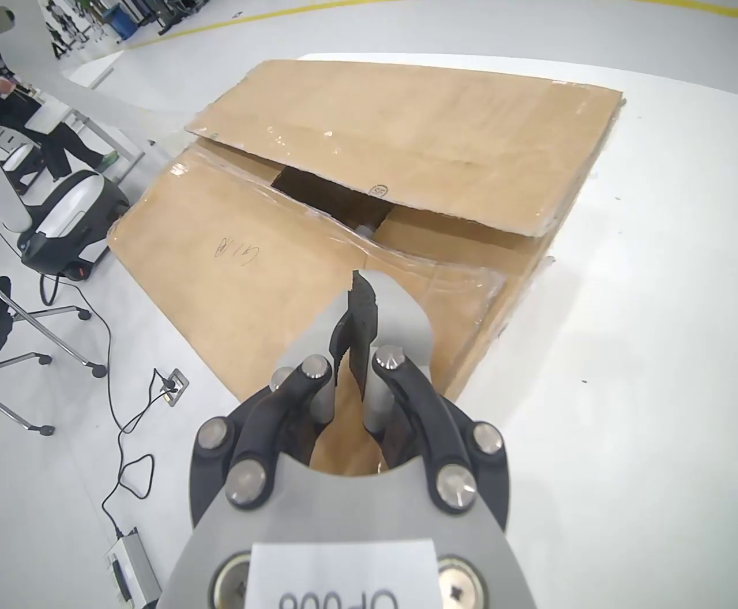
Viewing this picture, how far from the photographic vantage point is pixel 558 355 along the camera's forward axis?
227 millimetres

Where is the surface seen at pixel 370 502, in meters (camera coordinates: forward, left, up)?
(0.054, -0.002, -0.043)

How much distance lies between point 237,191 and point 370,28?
2328 mm

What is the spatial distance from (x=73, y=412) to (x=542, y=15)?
3160 mm

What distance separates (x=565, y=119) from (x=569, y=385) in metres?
0.197

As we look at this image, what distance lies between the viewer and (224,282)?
0.166 meters

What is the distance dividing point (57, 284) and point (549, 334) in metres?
2.745

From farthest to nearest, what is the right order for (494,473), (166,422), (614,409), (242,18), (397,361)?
(242,18), (166,422), (614,409), (397,361), (494,473)

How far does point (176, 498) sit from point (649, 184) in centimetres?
143.8

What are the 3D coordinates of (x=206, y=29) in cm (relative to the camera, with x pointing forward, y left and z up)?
(303.9, 180.8, 309.8)

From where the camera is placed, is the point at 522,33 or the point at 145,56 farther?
the point at 145,56

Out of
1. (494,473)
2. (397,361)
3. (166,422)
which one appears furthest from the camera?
(166,422)

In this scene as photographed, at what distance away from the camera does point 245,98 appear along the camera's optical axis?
245 millimetres

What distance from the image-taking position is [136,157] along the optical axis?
2.133m

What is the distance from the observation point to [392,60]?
1.539ft

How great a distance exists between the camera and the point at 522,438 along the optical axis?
21.2 centimetres

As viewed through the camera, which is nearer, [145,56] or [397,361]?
[397,361]

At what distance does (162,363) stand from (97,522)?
2.221ft

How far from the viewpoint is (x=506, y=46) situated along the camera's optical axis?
4.241ft

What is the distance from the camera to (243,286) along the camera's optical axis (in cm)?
16.0

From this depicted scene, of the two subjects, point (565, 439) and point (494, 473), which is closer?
point (494, 473)

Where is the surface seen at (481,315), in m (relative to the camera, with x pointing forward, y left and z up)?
(0.121, -0.054, -0.011)

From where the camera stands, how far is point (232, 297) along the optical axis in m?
0.159
